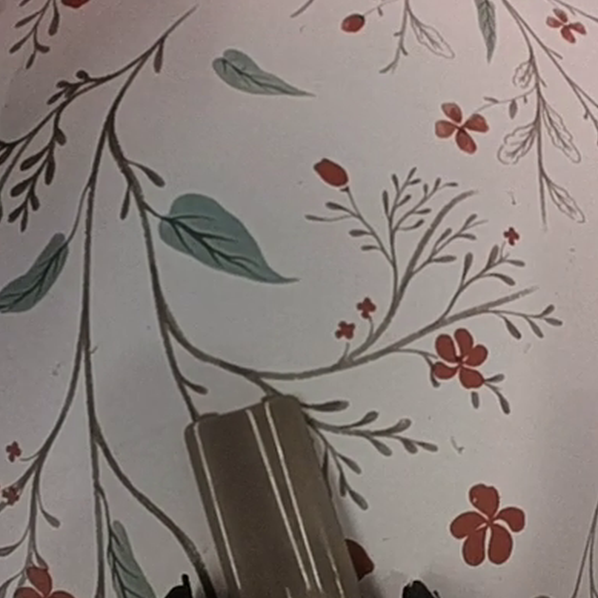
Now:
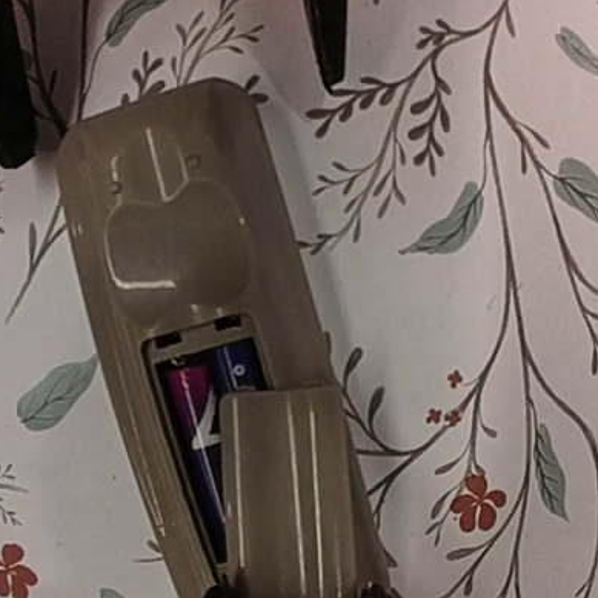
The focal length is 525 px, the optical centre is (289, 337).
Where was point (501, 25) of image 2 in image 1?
[148, 62]
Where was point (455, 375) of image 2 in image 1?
[14, 447]
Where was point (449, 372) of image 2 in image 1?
[8, 443]
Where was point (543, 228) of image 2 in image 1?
[134, 279]
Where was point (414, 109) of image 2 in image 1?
[24, 165]
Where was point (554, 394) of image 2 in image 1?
[132, 485]
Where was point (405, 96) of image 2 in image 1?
[20, 153]
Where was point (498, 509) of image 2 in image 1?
out of view
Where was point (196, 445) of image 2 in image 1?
out of view
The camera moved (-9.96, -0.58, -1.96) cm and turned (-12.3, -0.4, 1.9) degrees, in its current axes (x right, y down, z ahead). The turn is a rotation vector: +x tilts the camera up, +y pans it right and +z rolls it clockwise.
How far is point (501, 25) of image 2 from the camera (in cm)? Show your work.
In image 1: (148, 62)
Lens distortion: too large to triangulate
Depth by eye ≈ 12.3 cm
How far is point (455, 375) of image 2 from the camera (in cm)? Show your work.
In image 1: (14, 447)
Lens distortion: too large to triangulate
Depth by eye ≈ 12.5 cm
